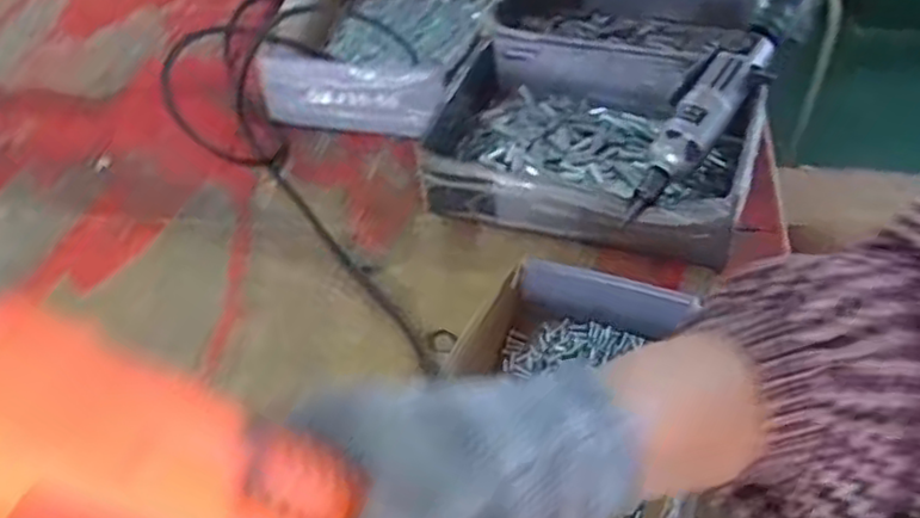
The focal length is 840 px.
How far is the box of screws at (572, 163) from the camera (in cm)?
66.6
